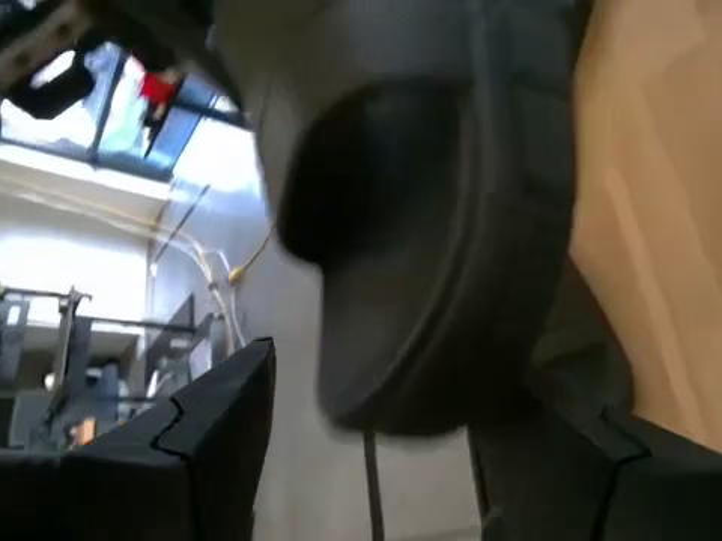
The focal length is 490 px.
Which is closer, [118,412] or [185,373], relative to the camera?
[118,412]

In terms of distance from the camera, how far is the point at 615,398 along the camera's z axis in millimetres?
345

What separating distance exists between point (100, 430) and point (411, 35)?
10.197 ft

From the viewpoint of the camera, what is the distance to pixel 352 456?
1.914m

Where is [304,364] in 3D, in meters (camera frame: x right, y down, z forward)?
(-0.279, 0.459, 2.360)

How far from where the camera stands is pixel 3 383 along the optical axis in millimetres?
2456

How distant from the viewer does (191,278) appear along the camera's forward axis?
396.2 cm

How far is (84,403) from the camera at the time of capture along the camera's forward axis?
2.654 meters

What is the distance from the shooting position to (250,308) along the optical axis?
9.918ft

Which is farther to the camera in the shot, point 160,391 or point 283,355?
point 160,391

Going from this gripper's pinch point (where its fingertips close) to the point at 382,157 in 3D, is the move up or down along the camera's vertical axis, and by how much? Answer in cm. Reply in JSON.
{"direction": "up", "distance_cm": 3.9}

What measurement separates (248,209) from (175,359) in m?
1.158

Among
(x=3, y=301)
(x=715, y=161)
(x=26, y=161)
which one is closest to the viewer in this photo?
(x=715, y=161)

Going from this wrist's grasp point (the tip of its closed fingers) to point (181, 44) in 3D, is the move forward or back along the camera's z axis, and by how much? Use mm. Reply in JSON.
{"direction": "forward", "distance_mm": 48}

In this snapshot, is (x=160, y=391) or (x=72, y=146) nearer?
(x=160, y=391)

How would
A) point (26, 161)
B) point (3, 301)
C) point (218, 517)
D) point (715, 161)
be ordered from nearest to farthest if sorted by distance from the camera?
point (218, 517) → point (715, 161) → point (3, 301) → point (26, 161)

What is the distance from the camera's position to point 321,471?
207.8 cm

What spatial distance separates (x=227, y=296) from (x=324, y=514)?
5.732ft

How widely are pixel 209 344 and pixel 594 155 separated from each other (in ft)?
9.887

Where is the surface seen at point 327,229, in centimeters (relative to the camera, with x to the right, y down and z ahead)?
(-0.6, -0.8, 9.1)

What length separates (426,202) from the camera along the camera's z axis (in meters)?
0.078

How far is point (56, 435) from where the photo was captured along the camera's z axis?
257.2cm

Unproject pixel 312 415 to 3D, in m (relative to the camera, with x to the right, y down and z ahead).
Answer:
(-0.227, 0.666, 2.213)

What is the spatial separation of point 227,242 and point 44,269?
6.604ft

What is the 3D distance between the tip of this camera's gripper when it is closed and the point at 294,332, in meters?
2.437

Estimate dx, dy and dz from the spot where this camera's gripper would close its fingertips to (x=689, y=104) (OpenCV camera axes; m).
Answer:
(0.222, -0.134, 0.237)

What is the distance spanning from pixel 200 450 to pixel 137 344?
4.763 metres
